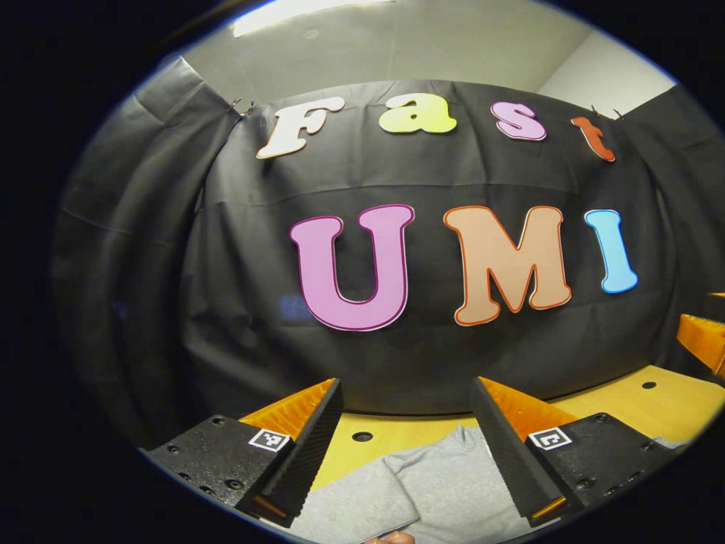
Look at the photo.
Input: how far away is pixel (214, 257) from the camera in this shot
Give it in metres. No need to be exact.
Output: 0.61 metres
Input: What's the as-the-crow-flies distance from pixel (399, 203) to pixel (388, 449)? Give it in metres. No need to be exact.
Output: 0.67 metres
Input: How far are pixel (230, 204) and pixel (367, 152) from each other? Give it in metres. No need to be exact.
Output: 0.44 metres
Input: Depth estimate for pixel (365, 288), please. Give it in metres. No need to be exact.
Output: 0.56 metres
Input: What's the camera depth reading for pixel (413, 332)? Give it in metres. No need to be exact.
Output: 0.54 metres
